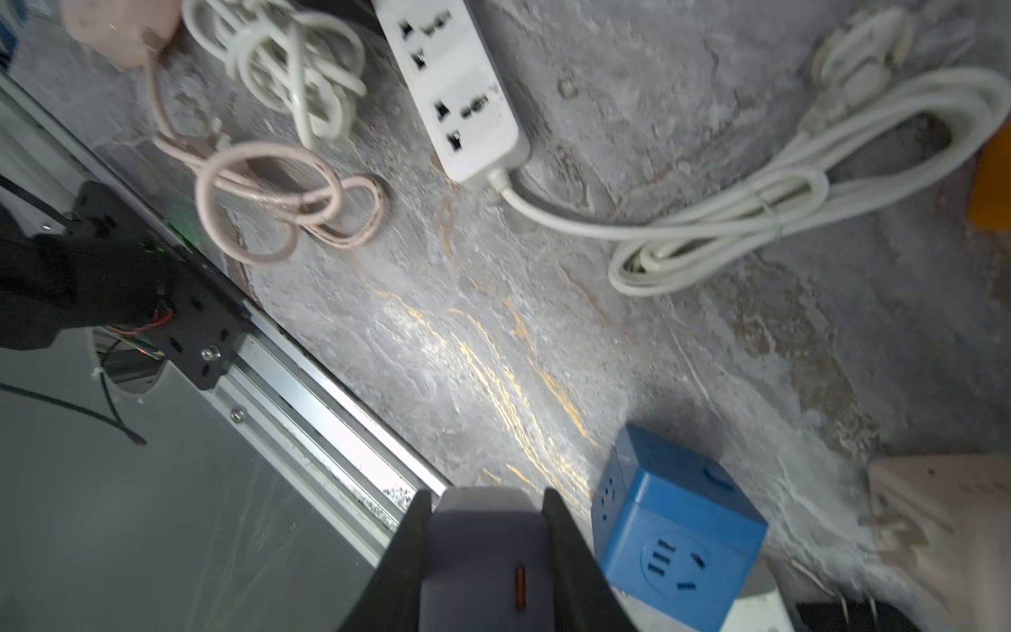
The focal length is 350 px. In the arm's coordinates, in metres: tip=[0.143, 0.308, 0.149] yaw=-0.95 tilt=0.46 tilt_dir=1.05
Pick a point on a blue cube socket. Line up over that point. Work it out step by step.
Blue cube socket: at (679, 527)
Going straight down, the gripper lands at: (494, 512)
Error right in the image ≈ 0.072 m
Error up in the image ≈ -0.047 m
Image right, in the arm's axes = (cos(yaw), sin(yaw)) = (cos(-0.95), sin(-0.95)) = (0.582, -0.813)
Image up, in the arm's axes = (-sin(yaw), cos(yaw)) = (0.813, 0.582)
Move = error right × image right + error up × image up = 0.072 × (0.582, -0.813) + (-0.047) × (0.813, 0.582) = (0.004, -0.086) m
New position = tip + move = (0.143, 0.308) + (0.004, -0.086) = (0.147, 0.222) m
Length of the move = √(0.004² + (-0.086)²) = 0.086 m
Already lined up (within 0.02 m)? 0.086 ≥ 0.02, so no
